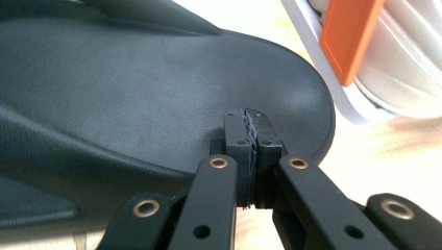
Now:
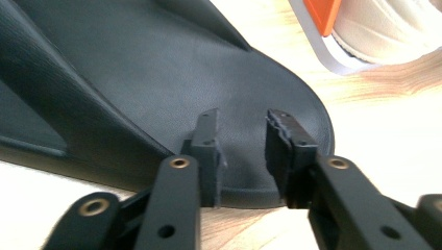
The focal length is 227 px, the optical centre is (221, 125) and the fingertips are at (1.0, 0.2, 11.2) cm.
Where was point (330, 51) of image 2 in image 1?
[352, 102]
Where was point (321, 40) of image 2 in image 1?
[342, 89]
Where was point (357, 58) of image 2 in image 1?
[385, 110]
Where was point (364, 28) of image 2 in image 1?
[393, 79]
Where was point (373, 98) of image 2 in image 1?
[403, 150]
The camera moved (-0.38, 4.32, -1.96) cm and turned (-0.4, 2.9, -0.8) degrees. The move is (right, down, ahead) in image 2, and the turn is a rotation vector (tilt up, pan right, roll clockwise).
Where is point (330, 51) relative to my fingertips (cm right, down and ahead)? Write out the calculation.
Match in image 1: (352, 102)
Lens distortion: small
Without the rotation = (352, 102) rotated by (0.4, -2.9, 0.8) degrees = (337, 103)
Parallax in y = 103 − 51 = 52 px
Pixels from centre = 103 − 125 = -22 px
Depth = (focal length × move down − pixels from centre × move ahead) / parallax = (227 × 4.32 − (-22) × (-1.96)) / 52 = (980.64 − 43.12) / 52 = 937.52 / 52 = 18.0 cm
Right of the camera ≈ 8.8 cm
Down from the camera ≈ -5.9 cm
From the fingertips = (right, down, depth) − fingertips = (8.8, -5.9, 18.0) − (1.0, 0.2, 11.2) = (7.8, -6.1, 6.8) cm
Is that point where the fingertips would close? no
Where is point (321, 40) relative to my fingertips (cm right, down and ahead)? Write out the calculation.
Match in image 1: (342, 89)
Lens distortion: small
Without the rotation = (342, 89) rotated by (0.4, -2.9, 0.8) degrees = (328, 90)
Parallax in y = 90 − 40 = 50 px
Pixels from centre = 90 − 125 = -35 px
Depth = (focal length × move down − pixels from centre × move ahead) / parallax = (227 × 4.32 − (-35) × (-1.96)) / 50 = (980.64 − 68.6) / 50 = 912.04 / 50 = 18.2 cm
Right of the camera = (x − centre x) × depth / focal length = (321 − 221) × 18.2 / 227 = 8.0 cm
Down from the camera = (y − centre y) × depth / focal length = (40 − 125) × 18.2 / 227 = -6.8 cm
From the fingertips = (right, down, depth) − fingertips = (8.0, -6.8, 18.2) − (1.0, 0.2, 11.2) = (7.0, -7.0, 7.0) cm
Is that point where the fingertips would close? no
